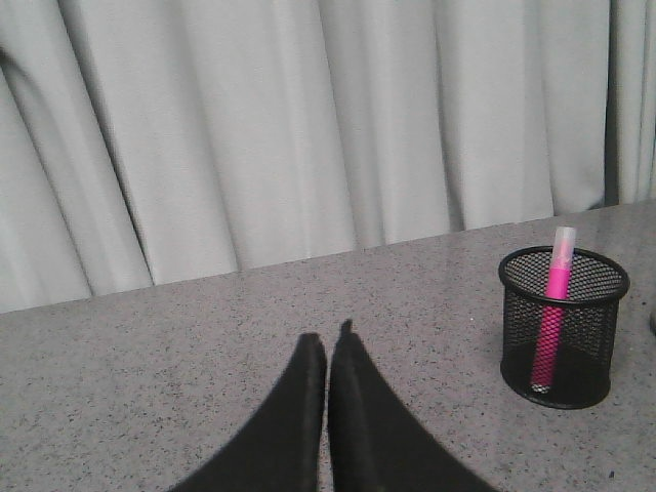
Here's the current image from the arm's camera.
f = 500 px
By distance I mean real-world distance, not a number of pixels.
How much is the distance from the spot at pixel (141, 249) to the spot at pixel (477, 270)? about 0.405 m
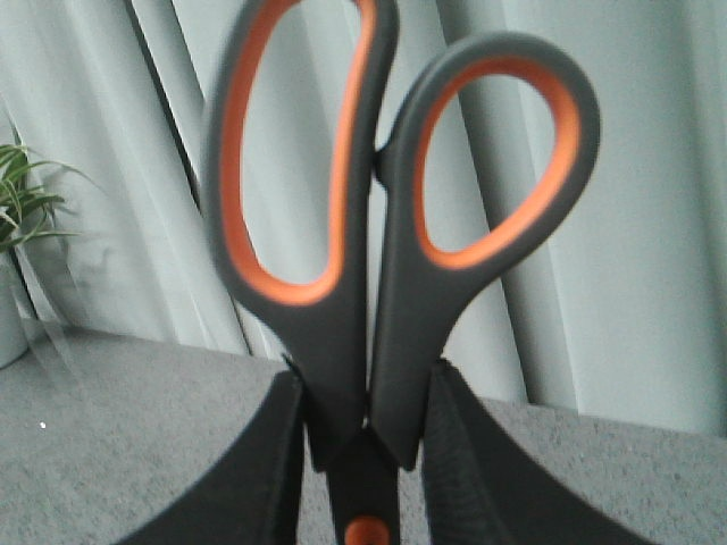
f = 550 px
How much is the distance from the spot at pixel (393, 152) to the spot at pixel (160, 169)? about 0.560 m
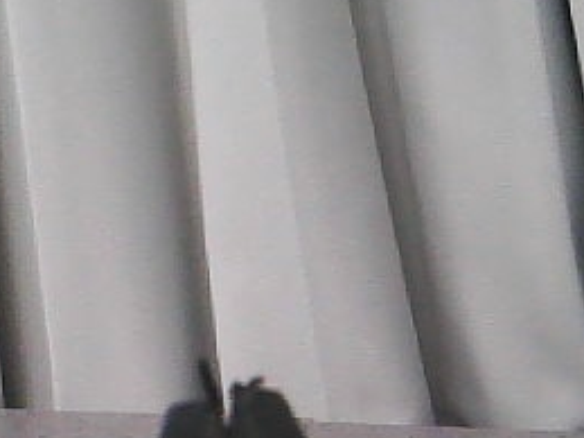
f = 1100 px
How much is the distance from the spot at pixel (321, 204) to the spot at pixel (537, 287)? about 0.138 m
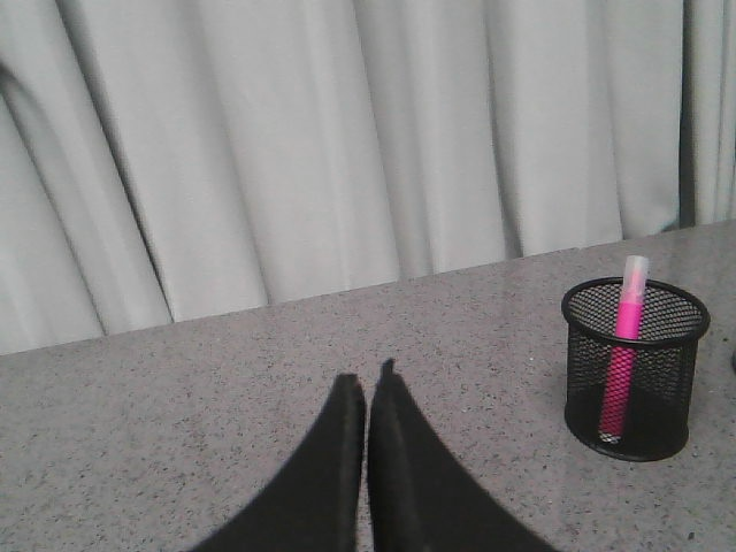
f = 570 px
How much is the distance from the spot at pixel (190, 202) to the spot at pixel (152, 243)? about 0.060 m
